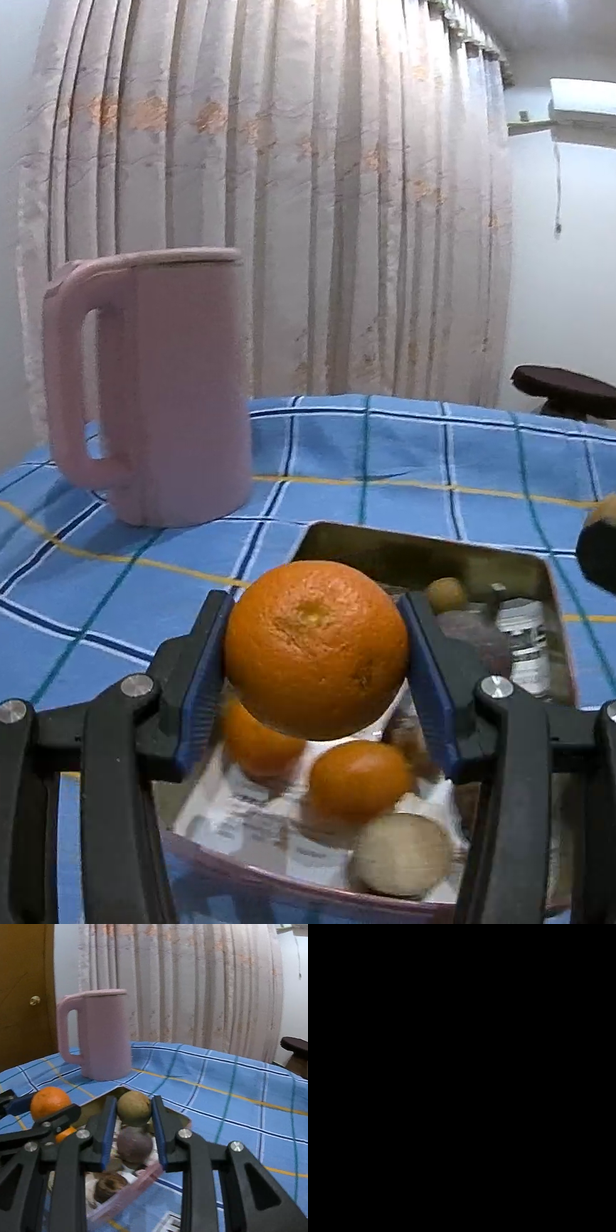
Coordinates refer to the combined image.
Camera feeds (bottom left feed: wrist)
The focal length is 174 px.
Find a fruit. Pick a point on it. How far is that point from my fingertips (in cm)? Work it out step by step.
Where the fingertips would meet: pixel (133, 1105), depth ≈ 12.9 cm
Fruit: pixel (134, 1108), depth ≈ 11.0 cm
Ahead = object depth - fingertip depth = 11.0 - 12.9 = -1.9 cm
Right of the fingertips ≈ 0.0 cm
Down from the fingertips ≈ -0.4 cm
Distance = √(ahead² + right² + down²) = √((-1.9)² + 0.0² + (-0.4)²) = 1.9 cm
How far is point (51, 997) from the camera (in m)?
0.94
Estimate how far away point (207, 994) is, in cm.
122.7
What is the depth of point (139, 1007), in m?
1.07
